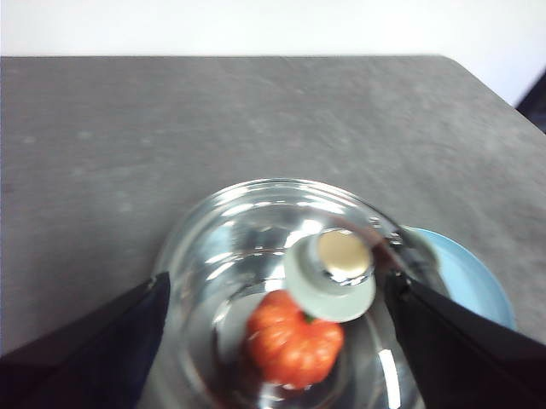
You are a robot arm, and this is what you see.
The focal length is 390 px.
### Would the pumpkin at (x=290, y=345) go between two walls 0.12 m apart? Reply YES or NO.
YES

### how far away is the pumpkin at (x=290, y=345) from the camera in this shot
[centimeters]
roughly 29.5 cm

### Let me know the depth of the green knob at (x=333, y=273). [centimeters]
roughly 25.0 cm

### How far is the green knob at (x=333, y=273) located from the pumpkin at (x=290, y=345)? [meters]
roughly 0.082 m

